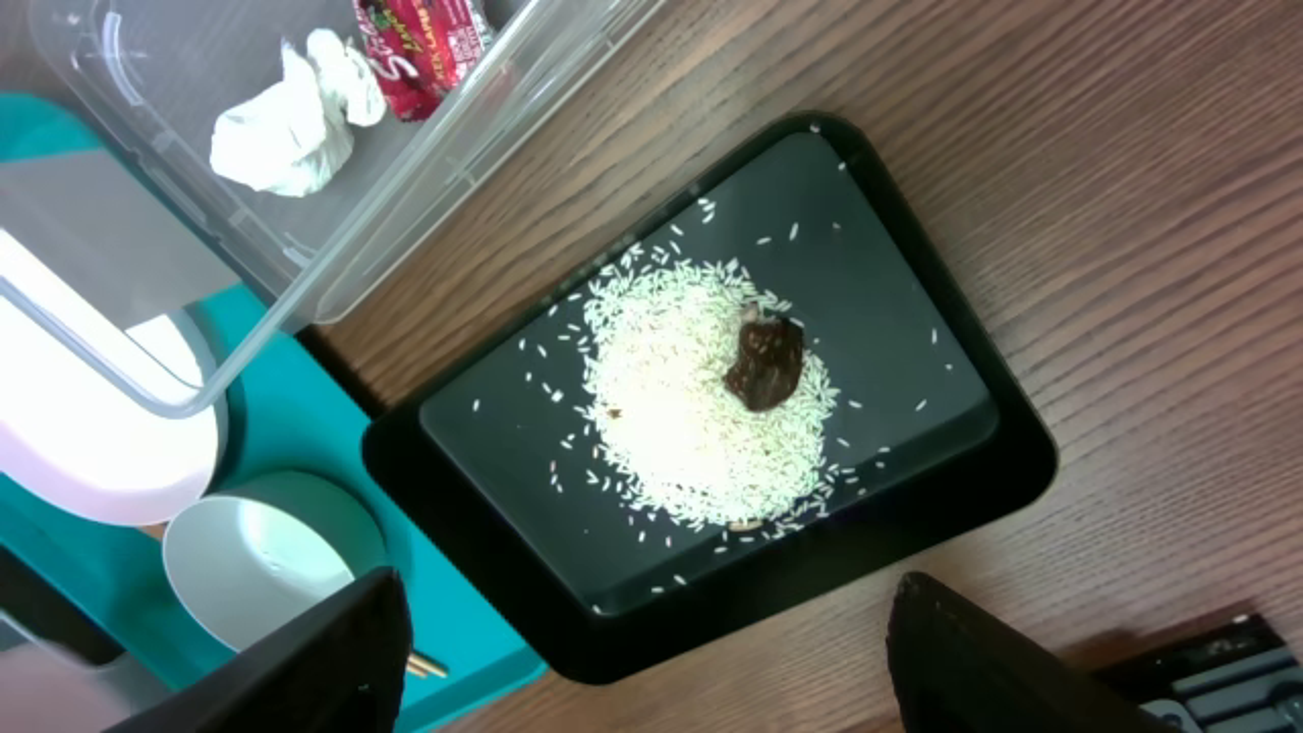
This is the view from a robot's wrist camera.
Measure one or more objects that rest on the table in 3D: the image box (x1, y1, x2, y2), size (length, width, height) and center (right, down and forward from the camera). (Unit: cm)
1. black tray: [364, 114, 1055, 682], [27.2, 19.2, 3.4], [1.7, 3.7, 31.6] cm

